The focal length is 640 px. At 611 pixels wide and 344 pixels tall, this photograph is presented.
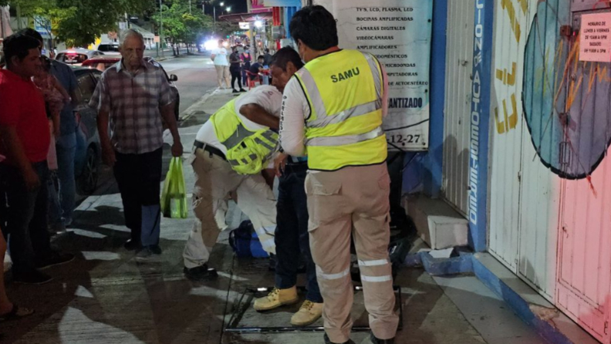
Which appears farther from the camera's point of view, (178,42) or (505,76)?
(178,42)

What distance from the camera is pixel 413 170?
237 inches

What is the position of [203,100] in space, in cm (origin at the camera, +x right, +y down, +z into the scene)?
(-319, -224, 2019)

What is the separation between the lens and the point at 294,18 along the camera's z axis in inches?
140

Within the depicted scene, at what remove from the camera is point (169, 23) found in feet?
223

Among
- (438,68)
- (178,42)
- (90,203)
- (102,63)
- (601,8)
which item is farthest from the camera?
(178,42)

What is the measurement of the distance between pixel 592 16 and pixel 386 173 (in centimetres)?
137

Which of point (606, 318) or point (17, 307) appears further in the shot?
point (17, 307)

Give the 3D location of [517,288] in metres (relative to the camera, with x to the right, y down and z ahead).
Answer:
(1.40, 0.77, 4.17)

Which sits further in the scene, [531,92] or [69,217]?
[69,217]

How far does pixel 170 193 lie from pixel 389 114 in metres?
2.00

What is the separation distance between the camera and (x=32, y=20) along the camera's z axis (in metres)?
37.7

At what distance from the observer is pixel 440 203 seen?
5689 millimetres

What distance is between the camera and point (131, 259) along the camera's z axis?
5.52 meters

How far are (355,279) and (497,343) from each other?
1.34 meters

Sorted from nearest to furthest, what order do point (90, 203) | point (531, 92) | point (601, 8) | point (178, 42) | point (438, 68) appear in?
point (601, 8)
point (531, 92)
point (438, 68)
point (90, 203)
point (178, 42)

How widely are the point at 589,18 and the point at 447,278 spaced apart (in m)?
2.25

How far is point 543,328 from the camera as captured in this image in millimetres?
3722

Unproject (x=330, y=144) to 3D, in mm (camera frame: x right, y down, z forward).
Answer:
(138, -149, 3476)

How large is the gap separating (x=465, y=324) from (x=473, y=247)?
1.09m

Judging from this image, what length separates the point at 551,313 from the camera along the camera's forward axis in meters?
3.76

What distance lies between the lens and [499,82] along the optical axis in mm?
4493

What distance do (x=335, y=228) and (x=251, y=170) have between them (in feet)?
4.20
